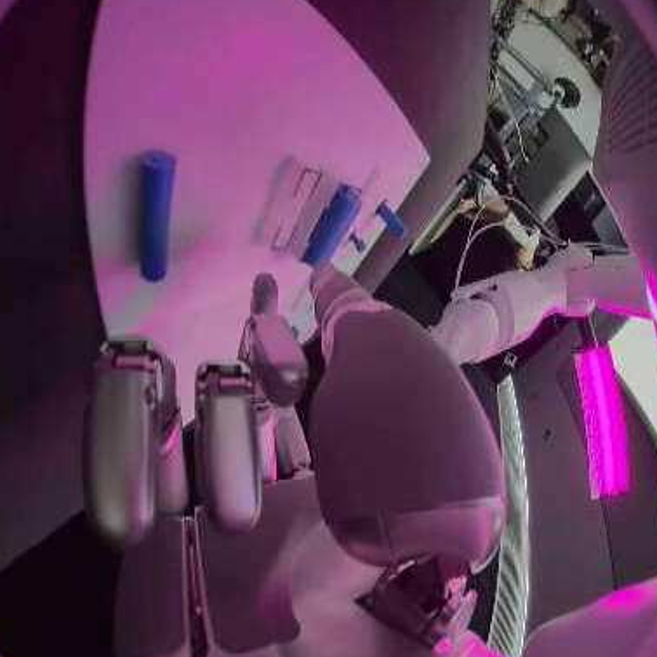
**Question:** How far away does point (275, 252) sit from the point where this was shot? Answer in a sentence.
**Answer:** The camera is 0.194 meters from point (275, 252).

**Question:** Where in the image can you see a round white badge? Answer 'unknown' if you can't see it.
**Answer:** unknown

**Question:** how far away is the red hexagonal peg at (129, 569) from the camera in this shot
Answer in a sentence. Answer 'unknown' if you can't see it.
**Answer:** unknown

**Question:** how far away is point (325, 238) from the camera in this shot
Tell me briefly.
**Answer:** 0.187 meters or so.

